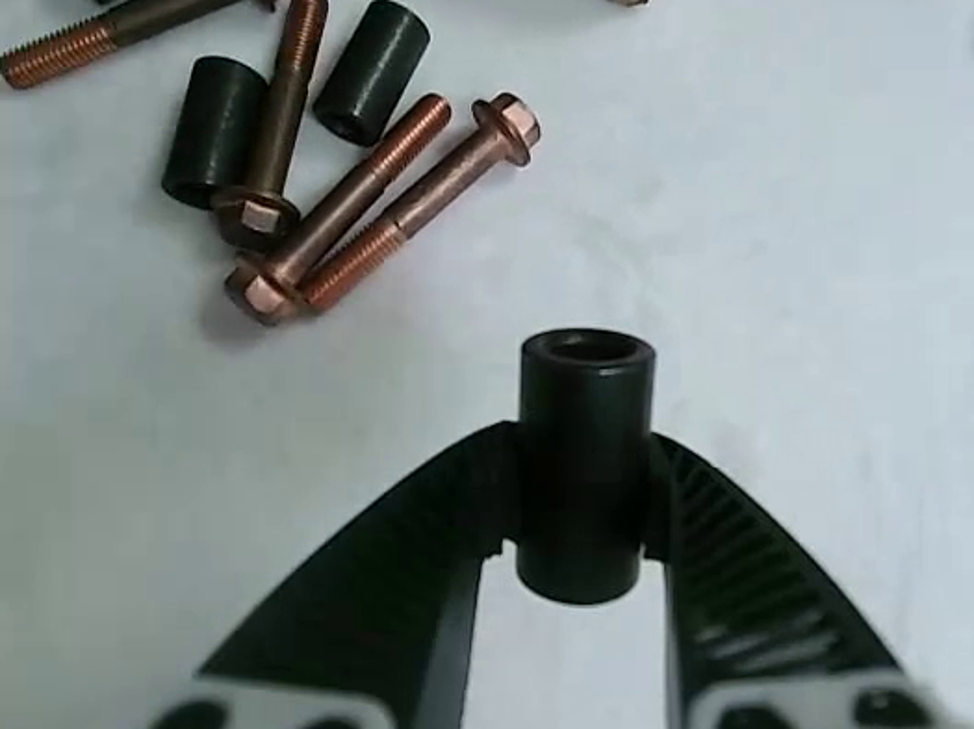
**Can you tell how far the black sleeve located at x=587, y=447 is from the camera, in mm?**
Estimated at 124 millimetres.

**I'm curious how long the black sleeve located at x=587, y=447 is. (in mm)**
close to 44 millimetres

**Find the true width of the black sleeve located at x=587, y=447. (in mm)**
Approximately 20 millimetres.

